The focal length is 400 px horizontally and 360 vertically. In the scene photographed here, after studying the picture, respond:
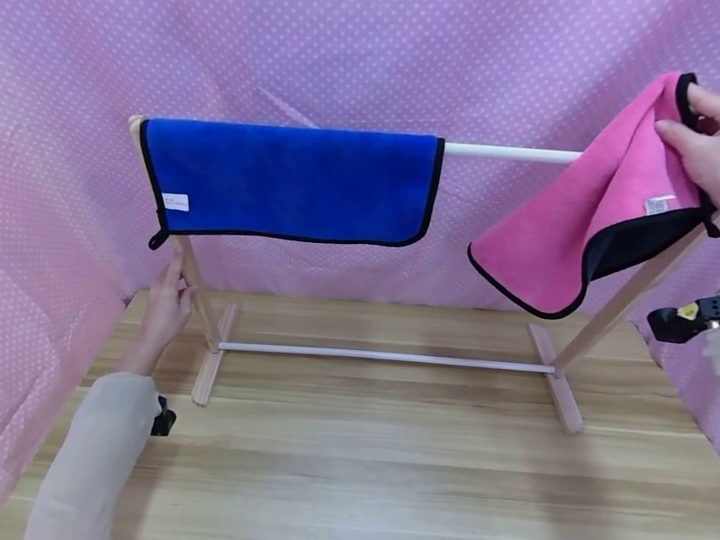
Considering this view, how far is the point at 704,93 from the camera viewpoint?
0.351 m

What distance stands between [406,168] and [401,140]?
0.031m

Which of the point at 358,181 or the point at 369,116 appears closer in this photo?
the point at 358,181

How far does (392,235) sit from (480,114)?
22.2 centimetres

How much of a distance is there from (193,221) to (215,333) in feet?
0.955

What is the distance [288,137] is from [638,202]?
1.041ft

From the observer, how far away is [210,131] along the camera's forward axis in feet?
1.209

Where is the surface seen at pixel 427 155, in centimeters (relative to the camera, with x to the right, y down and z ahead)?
(6.4, -12.1, 37.8)

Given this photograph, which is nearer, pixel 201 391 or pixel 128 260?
pixel 201 391

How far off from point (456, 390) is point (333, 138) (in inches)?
20.02

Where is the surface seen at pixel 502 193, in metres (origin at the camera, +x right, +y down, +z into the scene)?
(0.198, -0.119, 0.565)

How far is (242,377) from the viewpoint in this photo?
65.8 cm

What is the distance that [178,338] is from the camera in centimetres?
70.1

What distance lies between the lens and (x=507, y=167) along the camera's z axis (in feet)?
1.764

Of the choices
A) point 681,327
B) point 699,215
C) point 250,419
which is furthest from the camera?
point 250,419

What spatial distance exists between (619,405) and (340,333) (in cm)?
47.8

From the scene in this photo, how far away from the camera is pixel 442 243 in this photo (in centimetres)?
65.9

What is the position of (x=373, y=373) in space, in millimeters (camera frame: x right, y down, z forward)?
(23, 196, 690)

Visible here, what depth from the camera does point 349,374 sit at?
0.684 meters

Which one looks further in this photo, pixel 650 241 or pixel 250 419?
pixel 250 419

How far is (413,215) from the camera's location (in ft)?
1.381

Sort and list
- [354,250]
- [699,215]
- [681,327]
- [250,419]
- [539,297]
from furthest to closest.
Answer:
[354,250]
[250,419]
[539,297]
[699,215]
[681,327]

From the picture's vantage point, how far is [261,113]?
0.494 meters
